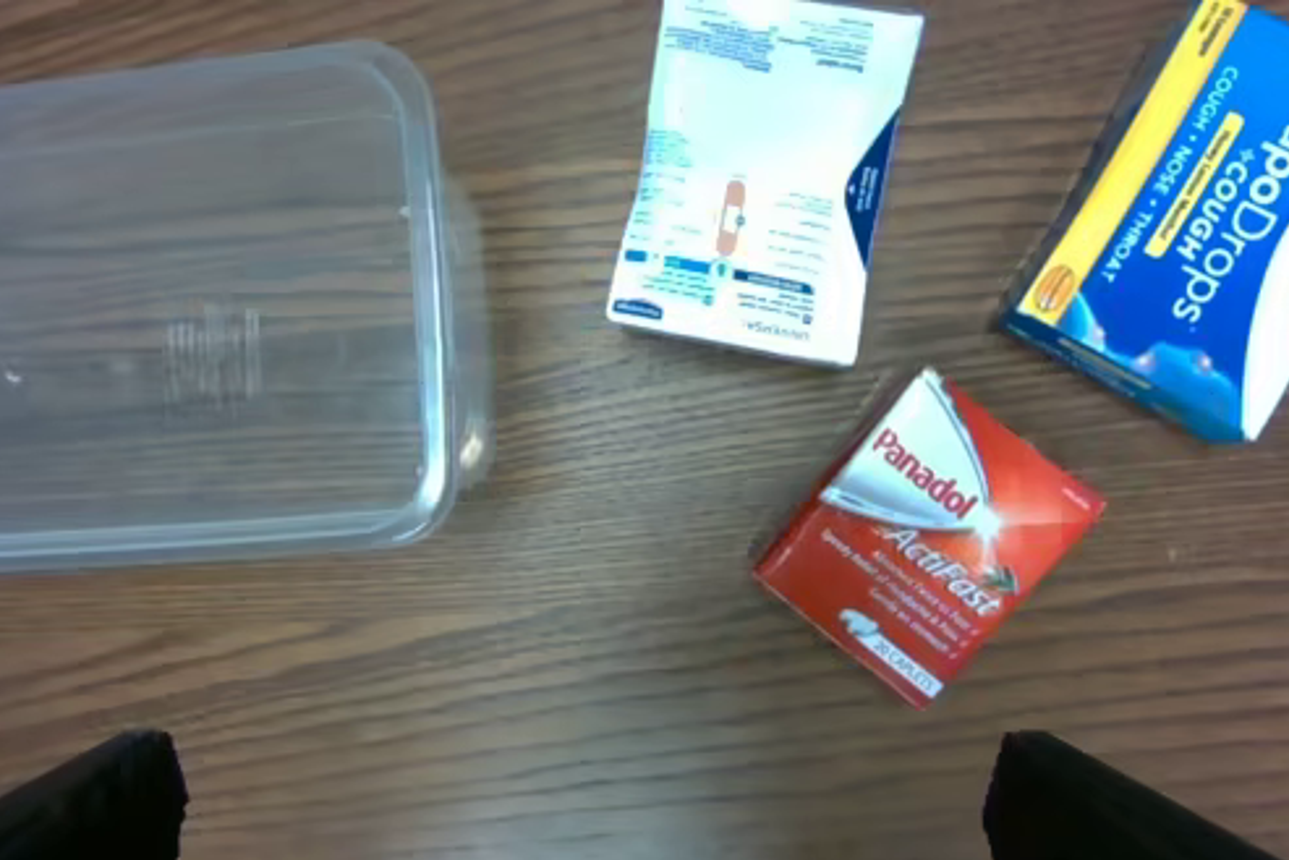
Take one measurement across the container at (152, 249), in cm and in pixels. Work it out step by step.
Physical size ≈ 13.4 cm
Edges: (90, 79), (122, 562)
Size in pixels = sqrt((122 - 90)^2 + (562 - 79)^2) = 484 px
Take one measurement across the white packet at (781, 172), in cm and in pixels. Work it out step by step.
Physical size ≈ 7.4 cm
Edges: (645, 147), (882, 191)
Size in pixels = sqrt((882 - 645)^2 + (191 - 147)^2) = 241 px
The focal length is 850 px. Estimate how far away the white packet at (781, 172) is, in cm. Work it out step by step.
Distance from the camera = focal length * physical size / size in pixels = 850 * 7.4 / 241 = 26.1 cm
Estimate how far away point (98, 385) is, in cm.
33.9
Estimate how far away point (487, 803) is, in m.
0.322
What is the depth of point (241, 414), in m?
0.331
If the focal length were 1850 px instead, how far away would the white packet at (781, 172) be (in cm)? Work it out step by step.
Distance from the camera = focal length * physical size / size in pixels = 1850 * 7.4 / 241 = 56.8 cm
